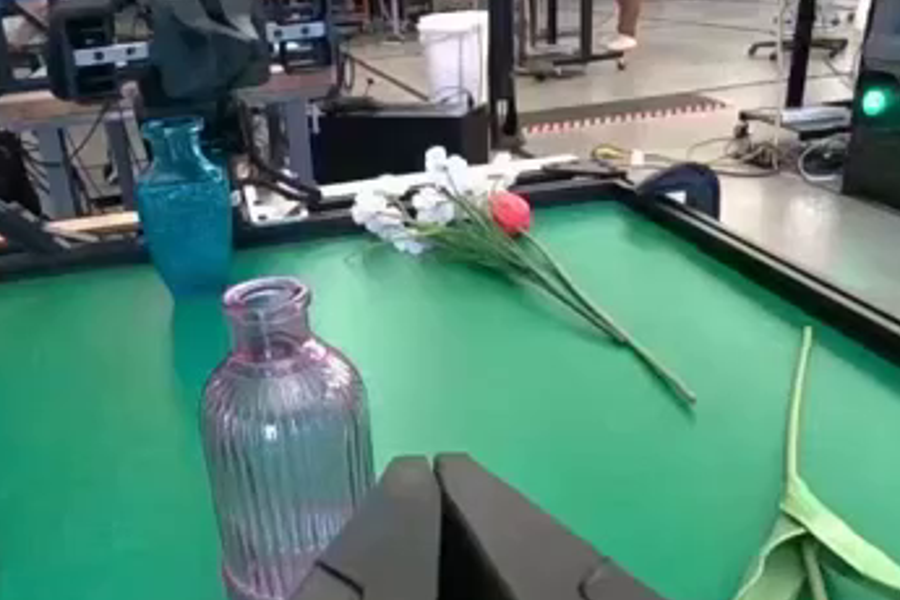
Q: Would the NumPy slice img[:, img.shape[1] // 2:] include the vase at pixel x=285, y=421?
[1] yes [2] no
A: 2
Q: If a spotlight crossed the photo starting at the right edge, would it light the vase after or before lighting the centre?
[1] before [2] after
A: 2
